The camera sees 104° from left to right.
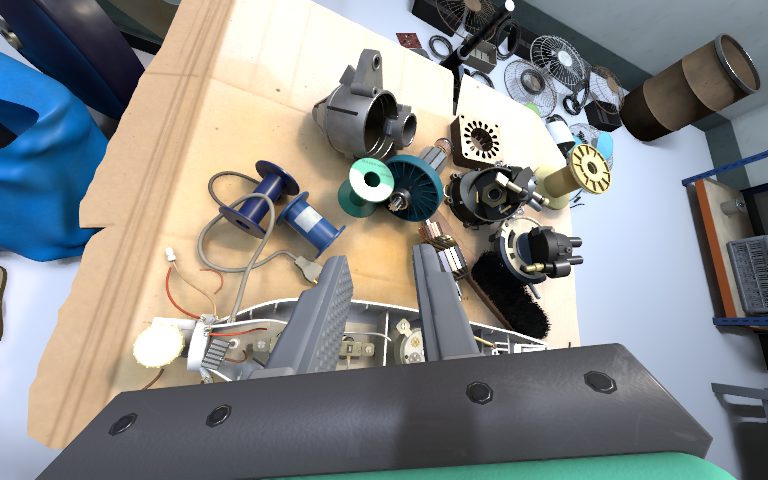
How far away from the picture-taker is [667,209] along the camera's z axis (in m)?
1.777

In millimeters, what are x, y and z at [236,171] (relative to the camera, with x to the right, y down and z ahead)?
(-151, -70, 306)

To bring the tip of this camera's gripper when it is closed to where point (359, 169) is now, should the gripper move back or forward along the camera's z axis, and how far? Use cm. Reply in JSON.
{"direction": "forward", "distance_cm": 14.8}

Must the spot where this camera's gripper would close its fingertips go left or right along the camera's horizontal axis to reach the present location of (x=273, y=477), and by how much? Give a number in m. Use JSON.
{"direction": "left", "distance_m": 0.017}

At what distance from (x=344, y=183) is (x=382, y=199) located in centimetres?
6.5

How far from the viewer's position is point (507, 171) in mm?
360

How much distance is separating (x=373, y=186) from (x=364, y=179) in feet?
0.040

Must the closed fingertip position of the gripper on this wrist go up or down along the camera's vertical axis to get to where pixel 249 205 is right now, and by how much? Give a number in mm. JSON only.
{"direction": "up", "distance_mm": 45}

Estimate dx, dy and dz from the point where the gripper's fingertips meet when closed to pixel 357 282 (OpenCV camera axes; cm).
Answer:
(-2.7, 3.2, 17.0)

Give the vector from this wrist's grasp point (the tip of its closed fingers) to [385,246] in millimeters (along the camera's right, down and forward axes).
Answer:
(3, -6, 193)

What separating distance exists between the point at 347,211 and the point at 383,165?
66mm

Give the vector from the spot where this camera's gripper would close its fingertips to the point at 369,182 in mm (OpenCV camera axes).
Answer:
(-15, -76, 174)

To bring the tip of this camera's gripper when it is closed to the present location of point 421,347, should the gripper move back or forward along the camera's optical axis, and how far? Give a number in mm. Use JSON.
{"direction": "forward", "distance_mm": 140}

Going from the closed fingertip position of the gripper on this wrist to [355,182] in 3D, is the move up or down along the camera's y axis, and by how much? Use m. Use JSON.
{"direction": "up", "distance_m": 0.071}

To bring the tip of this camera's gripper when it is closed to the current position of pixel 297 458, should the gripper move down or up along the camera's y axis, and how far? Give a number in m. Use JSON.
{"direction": "down", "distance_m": 0.022}

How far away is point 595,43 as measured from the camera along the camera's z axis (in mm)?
1695

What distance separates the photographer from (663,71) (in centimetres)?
167.4

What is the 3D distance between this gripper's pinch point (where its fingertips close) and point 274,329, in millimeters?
169

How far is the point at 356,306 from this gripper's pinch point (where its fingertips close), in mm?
145

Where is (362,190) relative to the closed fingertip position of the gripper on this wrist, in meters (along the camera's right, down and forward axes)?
(-0.020, -0.063, 0.144)
